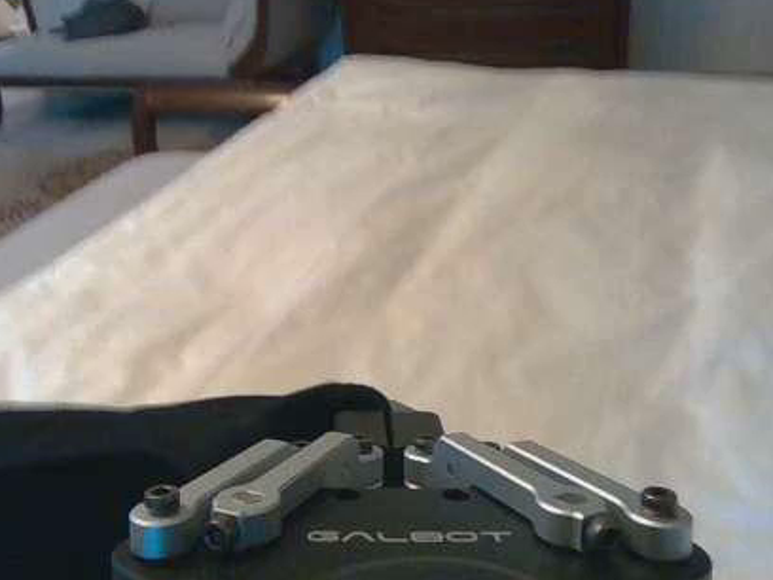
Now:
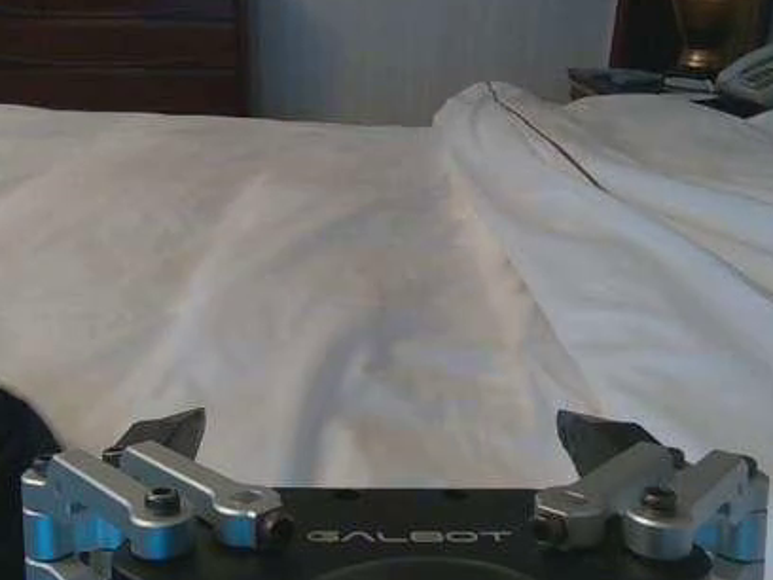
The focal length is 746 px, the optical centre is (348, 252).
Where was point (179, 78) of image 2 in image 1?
[555, 18]
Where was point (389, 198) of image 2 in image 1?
out of view
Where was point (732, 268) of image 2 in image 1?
out of view
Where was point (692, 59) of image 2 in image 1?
out of view
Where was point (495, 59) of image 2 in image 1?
out of view
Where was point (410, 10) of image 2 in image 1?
out of view
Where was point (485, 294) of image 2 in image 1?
out of view
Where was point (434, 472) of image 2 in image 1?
out of view
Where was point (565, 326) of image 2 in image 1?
out of view
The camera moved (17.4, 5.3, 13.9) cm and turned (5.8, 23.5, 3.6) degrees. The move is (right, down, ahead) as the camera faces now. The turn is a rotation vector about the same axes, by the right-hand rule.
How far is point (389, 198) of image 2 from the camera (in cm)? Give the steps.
In image 1: out of view, so can't triangulate
Estimated depth ≈ 93.8 cm
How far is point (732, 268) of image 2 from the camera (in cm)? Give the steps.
In image 1: out of view, so can't triangulate
Estimated depth ≈ 54.9 cm
